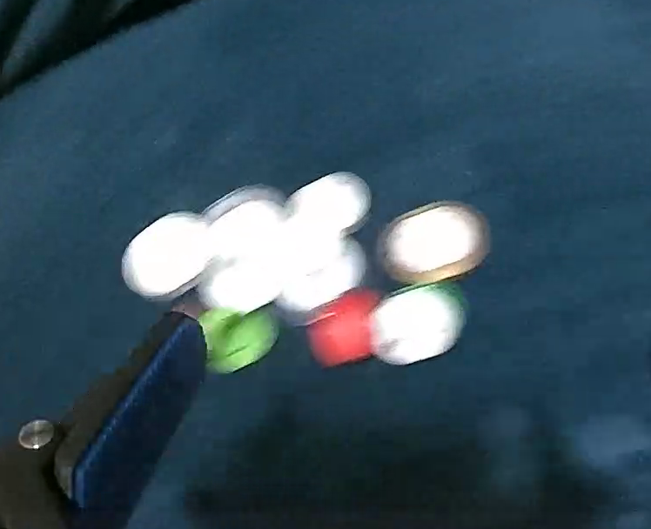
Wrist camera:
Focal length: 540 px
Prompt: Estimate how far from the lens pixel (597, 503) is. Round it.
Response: 19cm.

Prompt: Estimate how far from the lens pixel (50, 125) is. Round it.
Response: 32cm.

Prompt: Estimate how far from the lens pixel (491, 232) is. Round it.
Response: 25cm.

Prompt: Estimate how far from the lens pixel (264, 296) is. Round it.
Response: 24cm.

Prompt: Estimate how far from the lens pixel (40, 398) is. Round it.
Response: 24cm.

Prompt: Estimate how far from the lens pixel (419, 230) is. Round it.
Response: 24cm.

